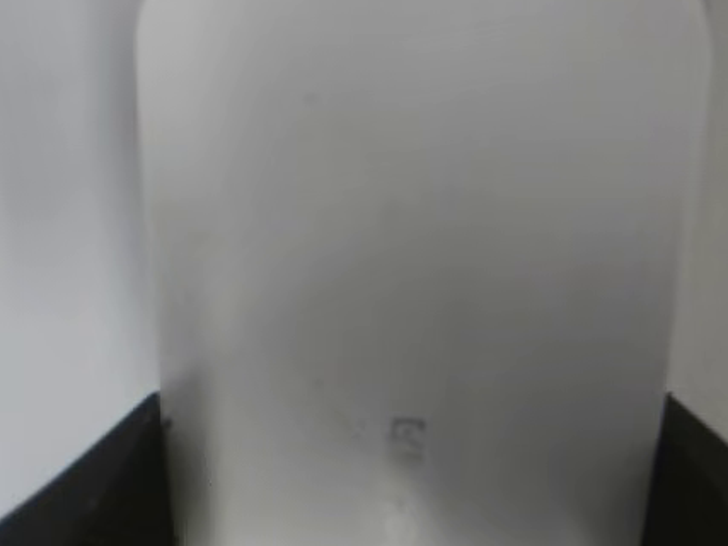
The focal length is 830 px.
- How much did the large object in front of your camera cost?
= I can't tell its price from the photo.
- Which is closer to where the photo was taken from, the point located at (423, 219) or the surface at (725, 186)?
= point located at (423, 219)
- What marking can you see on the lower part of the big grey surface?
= A small, dark, squarish mark.
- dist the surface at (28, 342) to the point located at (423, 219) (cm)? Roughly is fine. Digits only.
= 9
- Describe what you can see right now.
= A blurry, smooth grey object with rounded upper corners fills most of the view, against a pale background with dark shapes at the two lower corners.
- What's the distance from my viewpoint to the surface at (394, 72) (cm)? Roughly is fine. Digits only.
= 9
